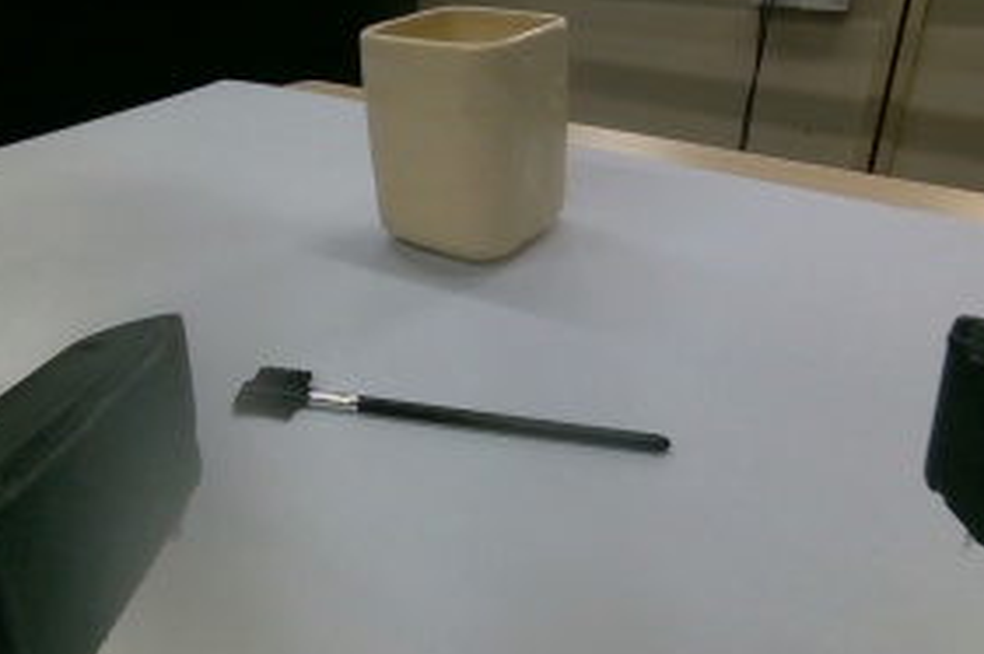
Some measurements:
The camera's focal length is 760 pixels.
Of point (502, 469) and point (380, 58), point (502, 469) is lower.
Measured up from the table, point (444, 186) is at 1.8 in.
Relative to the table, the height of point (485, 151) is 2.5 in.
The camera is 7.1 in above the table.
